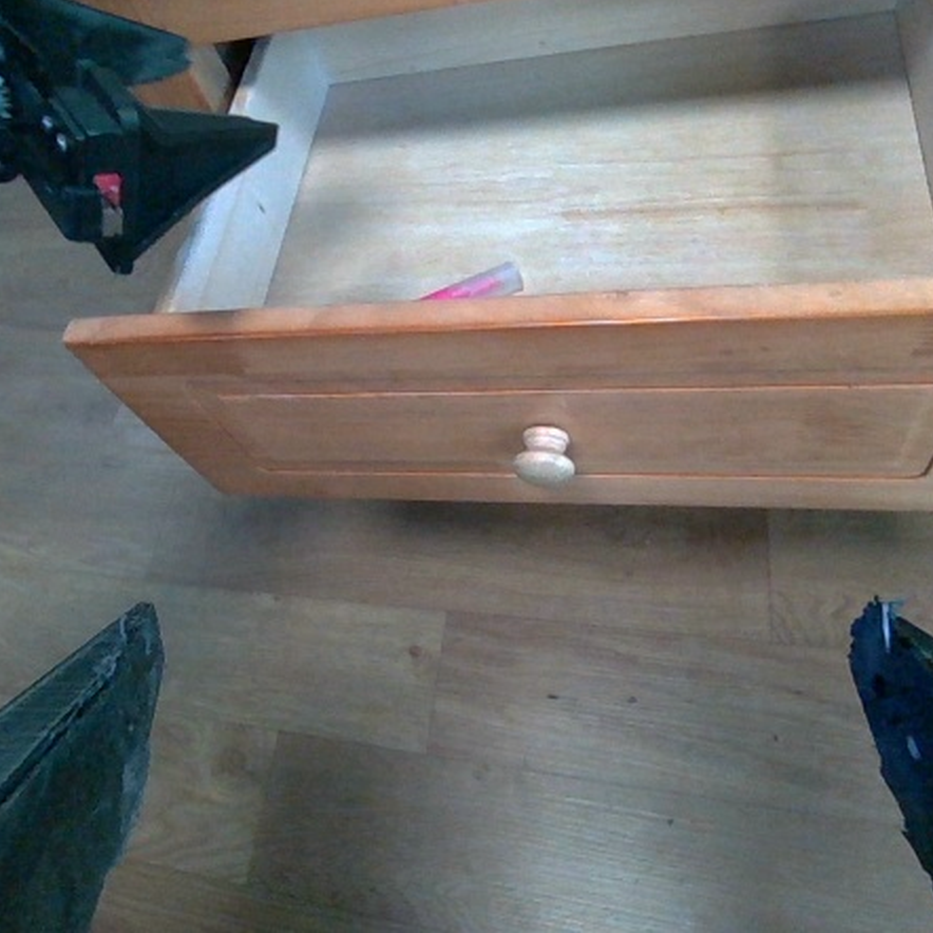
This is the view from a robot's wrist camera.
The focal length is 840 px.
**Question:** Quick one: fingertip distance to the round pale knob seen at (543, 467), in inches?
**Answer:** Right now, the round pale knob seen at (543, 467) is 9.4 inches from the gripper tips.

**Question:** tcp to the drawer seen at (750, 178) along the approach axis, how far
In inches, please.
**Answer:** The approach depth from the fingertips to the drawer seen at (750, 178) is about 14.0 inches.

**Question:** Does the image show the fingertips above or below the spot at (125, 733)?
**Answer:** The fingertips appear above the spot at (125, 733) in the image.

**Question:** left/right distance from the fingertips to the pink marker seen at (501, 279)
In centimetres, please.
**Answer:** The left/right displacement of the pink marker seen at (501, 279) relative to the tool tip is 3.1 centimetres right.

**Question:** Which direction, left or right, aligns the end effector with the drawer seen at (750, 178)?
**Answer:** In this image, the drawer seen at (750, 178) sits on the gripper's right.

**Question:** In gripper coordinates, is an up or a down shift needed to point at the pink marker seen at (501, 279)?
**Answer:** For pointing at the pink marker seen at (501, 279), the required vertical shift in the tool frame is down.

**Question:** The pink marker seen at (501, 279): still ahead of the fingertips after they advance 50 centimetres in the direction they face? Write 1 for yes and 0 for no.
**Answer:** 0

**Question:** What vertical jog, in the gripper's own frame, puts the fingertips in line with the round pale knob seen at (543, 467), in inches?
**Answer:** For the arm to point straight at the round pale knob seen at (543, 467), its up/down shift in the tool frame is 4.3 inches down.

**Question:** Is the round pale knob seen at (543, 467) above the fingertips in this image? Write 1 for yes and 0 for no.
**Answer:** 1.

